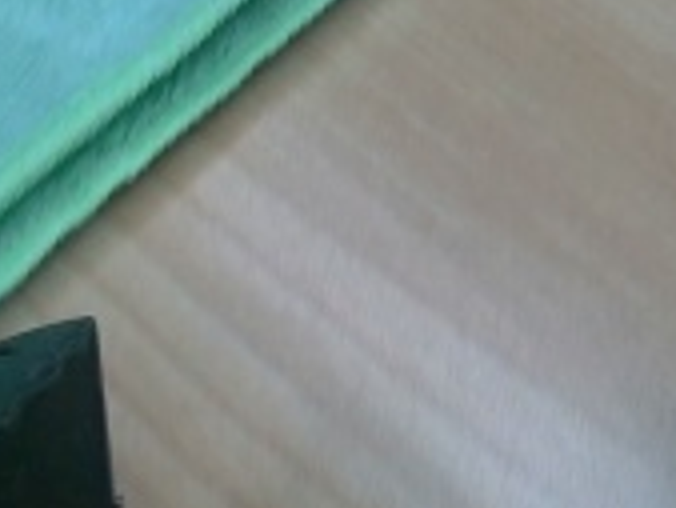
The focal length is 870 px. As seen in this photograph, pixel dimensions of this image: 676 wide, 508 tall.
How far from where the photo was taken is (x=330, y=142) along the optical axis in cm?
14.5

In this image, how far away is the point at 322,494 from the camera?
4.61 inches

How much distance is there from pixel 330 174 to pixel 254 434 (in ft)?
0.15

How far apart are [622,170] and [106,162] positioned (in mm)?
82

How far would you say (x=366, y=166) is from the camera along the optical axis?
0.14m

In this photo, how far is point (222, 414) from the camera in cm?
12.5

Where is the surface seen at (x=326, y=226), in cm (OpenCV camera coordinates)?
(-0.2, -0.4, 13.8)

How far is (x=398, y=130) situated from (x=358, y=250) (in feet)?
0.08

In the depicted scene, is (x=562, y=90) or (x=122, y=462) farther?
(x=562, y=90)

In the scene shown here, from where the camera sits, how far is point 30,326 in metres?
0.14

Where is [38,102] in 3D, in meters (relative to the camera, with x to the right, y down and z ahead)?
(-0.050, -0.025, 0.149)

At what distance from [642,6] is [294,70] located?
6.2 cm

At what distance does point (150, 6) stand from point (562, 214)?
0.263 feet

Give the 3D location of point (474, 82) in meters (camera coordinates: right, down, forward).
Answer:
(0.023, -0.029, 0.148)

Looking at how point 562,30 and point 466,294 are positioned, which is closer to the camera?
point 466,294

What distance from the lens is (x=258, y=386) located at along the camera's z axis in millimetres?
126

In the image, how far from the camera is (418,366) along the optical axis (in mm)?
124

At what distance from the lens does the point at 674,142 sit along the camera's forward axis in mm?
138

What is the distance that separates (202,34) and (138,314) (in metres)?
0.05

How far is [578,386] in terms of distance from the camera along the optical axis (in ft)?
0.39

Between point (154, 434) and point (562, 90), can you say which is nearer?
point (154, 434)
